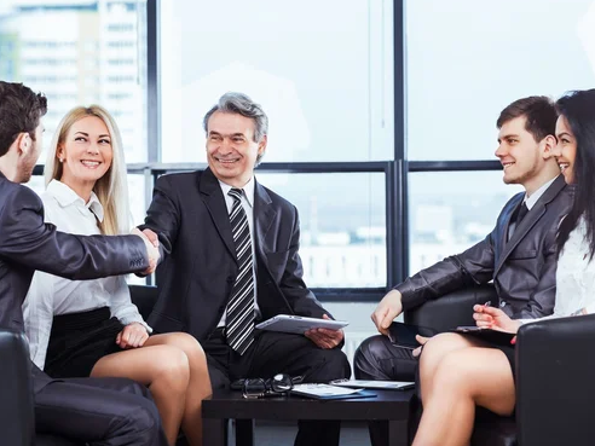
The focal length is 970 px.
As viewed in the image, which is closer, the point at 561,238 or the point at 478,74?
the point at 561,238

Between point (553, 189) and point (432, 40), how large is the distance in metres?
1.89

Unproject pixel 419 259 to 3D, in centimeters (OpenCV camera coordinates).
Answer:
(67, 20, 533)

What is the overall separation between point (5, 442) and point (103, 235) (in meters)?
0.88

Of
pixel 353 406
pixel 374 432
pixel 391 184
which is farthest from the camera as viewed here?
pixel 391 184

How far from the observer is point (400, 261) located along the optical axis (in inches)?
208

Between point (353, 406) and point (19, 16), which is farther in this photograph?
point (19, 16)

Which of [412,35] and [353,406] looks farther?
[412,35]

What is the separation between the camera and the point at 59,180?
11.3ft

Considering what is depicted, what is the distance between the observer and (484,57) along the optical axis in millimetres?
5268

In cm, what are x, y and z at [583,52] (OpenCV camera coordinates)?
(154, -92, 520)

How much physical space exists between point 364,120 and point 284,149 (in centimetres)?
47

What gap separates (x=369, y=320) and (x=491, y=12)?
1.81 meters

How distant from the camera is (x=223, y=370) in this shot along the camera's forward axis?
3675 millimetres

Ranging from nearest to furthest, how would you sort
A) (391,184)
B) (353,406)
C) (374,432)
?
1. (353,406)
2. (374,432)
3. (391,184)

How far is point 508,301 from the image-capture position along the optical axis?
12.0 ft

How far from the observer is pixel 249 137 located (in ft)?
13.0

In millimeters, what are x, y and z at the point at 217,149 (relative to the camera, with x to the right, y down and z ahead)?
(-327, -300, 3926)

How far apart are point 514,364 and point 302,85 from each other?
2.88 meters

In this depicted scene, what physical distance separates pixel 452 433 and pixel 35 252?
1279mm

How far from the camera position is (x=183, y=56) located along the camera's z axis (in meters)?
5.42

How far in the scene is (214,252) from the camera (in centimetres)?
382

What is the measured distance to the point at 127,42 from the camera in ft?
18.0
